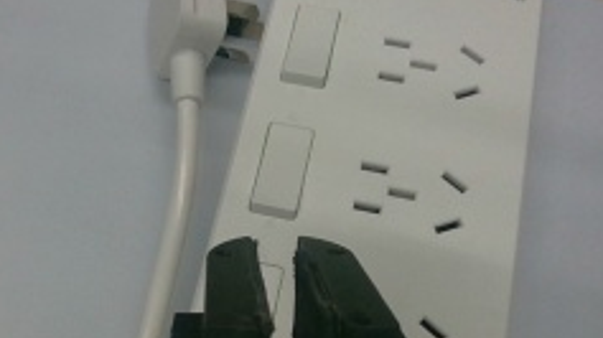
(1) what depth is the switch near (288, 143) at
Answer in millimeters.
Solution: 165 mm
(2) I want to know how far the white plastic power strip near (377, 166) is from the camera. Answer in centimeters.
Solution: 16.2 cm
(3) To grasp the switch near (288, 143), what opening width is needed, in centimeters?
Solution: 1.3 cm
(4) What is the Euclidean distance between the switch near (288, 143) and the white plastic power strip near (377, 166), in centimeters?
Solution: 2.7 cm
